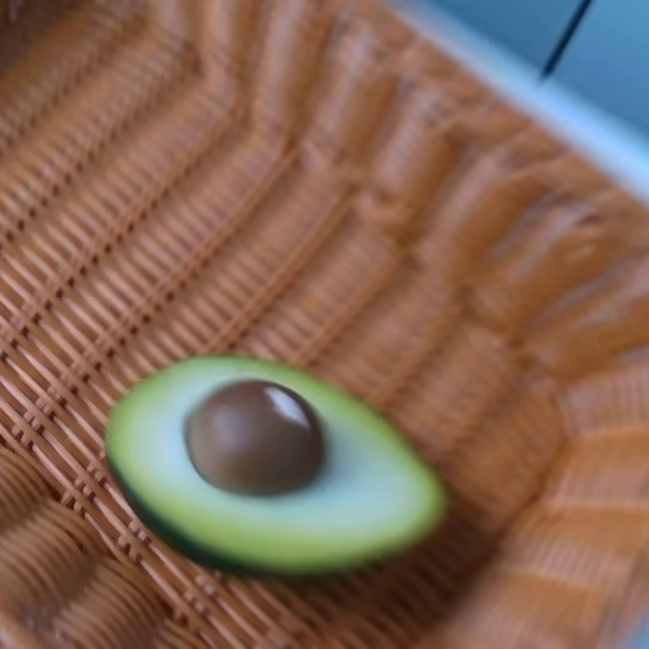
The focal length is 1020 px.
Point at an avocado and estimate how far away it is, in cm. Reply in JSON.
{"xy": [256, 467], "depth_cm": 26.3}
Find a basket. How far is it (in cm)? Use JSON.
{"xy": [81, 125], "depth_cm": 34.4}
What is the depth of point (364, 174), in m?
0.325
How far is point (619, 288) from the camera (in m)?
0.287
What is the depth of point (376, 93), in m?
0.299
